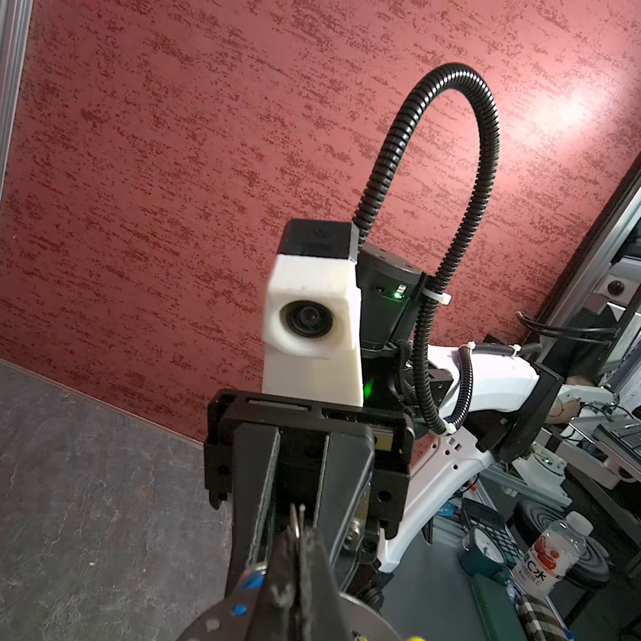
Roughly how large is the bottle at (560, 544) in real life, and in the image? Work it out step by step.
Actual size ≈ 18.0 cm
Endpoints: (521, 590), (585, 517)
Apparent size = √((585 − 521)² + (590 − 517)²) = 97 px
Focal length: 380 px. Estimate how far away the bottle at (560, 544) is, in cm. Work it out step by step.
Depth = focal length × actual size / apparent size = 380 × 18.0 / 97 = 70.5 cm
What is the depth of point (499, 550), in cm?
78.6
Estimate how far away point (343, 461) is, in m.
0.159
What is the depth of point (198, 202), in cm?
67.5
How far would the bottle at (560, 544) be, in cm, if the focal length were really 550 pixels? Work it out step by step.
Depth = focal length × actual size / apparent size = 550 × 18.0 / 97 = 102.1 cm
